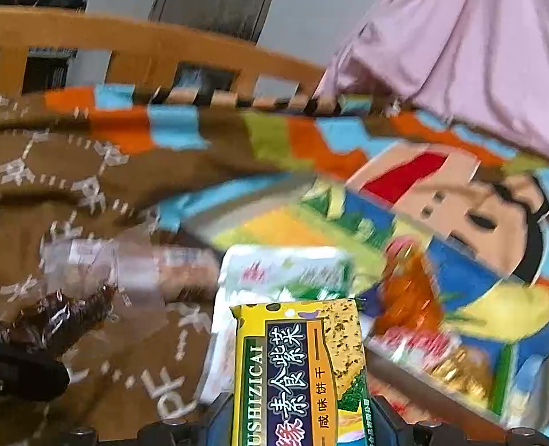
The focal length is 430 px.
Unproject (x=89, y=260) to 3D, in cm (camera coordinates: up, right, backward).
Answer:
(-2.1, -12.5, -26.9)

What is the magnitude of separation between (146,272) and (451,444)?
0.810 feet

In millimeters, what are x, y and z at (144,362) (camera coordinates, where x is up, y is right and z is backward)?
(-81, -80, -242)

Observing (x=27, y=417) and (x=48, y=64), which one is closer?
(x=27, y=417)

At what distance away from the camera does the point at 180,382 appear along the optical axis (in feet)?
0.81

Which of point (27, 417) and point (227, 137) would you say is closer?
point (27, 417)

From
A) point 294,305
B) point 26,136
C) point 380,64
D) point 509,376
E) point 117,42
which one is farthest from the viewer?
point 380,64

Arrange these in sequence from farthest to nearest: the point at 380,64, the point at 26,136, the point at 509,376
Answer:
the point at 380,64
the point at 26,136
the point at 509,376

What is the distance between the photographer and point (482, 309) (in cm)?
43.9

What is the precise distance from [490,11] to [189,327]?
3.296 ft

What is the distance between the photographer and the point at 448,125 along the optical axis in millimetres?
756

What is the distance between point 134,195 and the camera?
387 mm

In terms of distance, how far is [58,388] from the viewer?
14.5 cm

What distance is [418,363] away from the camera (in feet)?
1.02

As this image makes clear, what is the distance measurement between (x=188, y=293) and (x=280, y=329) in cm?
16.3

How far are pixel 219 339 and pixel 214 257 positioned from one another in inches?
3.19

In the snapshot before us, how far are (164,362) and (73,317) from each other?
99 mm

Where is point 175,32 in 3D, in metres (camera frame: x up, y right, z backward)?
(0.323, -0.166, -0.656)

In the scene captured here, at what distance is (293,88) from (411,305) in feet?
2.34

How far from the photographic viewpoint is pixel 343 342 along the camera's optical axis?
0.495ft

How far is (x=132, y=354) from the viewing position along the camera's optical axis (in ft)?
0.80

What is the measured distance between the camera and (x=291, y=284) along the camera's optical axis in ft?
1.02

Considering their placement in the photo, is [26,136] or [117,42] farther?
[117,42]
